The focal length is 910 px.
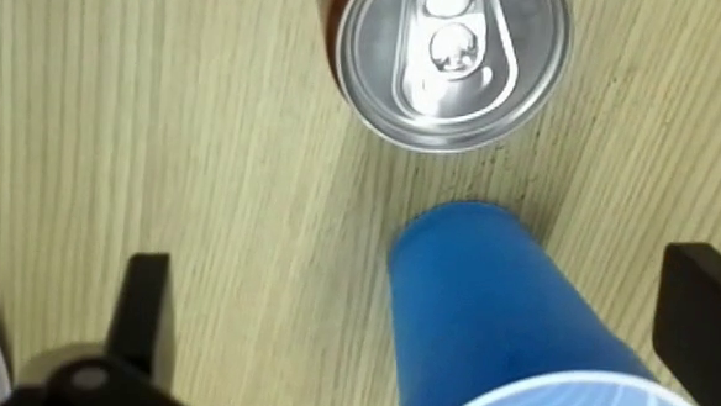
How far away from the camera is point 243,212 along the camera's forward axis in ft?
1.13

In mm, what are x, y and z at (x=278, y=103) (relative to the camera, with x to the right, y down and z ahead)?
(-30, -36, 324)

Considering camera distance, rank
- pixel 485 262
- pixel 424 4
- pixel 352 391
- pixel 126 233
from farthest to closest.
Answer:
pixel 352 391
pixel 126 233
pixel 485 262
pixel 424 4

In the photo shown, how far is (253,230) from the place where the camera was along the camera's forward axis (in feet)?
1.15

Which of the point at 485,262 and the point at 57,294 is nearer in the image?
the point at 485,262

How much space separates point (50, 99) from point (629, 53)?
0.20 metres

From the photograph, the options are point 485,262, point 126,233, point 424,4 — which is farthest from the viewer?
point 126,233

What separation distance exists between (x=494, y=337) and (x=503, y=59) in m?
0.09

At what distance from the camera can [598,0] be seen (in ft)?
1.04

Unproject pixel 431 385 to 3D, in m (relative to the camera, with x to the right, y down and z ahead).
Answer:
(0.020, 0.053, 0.268)

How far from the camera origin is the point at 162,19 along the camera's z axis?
303 millimetres

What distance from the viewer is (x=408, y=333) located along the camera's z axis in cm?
30.0

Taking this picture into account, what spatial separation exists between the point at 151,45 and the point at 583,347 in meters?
0.17

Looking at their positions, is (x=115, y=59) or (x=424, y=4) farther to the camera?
(x=115, y=59)

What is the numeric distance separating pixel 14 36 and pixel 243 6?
3.16 inches

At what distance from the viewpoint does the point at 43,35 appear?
0.30m

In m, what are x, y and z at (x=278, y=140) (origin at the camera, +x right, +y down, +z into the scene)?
(-0.031, -0.023, 0.331)

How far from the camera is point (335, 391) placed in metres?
0.39

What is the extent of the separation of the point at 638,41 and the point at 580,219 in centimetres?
7.2

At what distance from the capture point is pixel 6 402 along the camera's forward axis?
0.12 metres

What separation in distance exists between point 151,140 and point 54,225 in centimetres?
5.4

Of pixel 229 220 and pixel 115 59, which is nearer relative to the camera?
pixel 115 59

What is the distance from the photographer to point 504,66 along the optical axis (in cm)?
21.1
